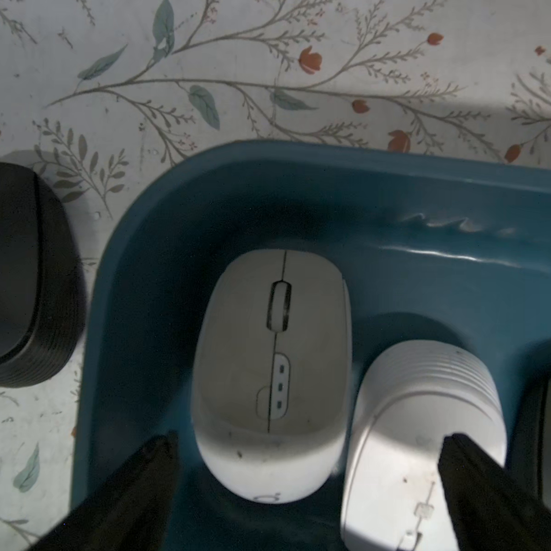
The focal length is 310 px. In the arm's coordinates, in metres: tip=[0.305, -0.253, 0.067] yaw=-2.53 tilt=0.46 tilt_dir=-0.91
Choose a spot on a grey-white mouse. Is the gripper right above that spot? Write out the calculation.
Grey-white mouse: pixel (272, 363)
Going straight down, the gripper lands at: (306, 422)
Offset right in the picture ≈ -0.013 m
Offset up in the picture ≈ 0.020 m
Picture right, in the arm's axes = (cos(yaw), sin(yaw)) = (cos(-2.53), sin(-2.53)) = (-0.819, -0.574)
Picture up, in the arm's axes = (-sin(yaw), cos(yaw)) = (0.574, -0.819)
Move = offset right × picture right + offset up × picture up = -0.013 × (-0.819, -0.574) + 0.020 × (0.574, -0.819) = (0.022, -0.009) m
Target = tip + move = (0.305, -0.253) + (0.022, -0.009) = (0.327, -0.262) m
Distance to move = √(0.022² + (-0.009)²) = 0.024 m
Lined up (within 0.02 m)? 0.024 ≥ 0.02, so no
